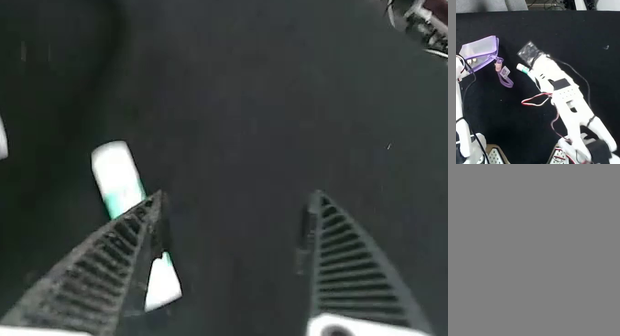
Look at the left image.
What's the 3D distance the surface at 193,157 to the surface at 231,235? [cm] About 5 cm.
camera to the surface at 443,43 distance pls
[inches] About 59 in.
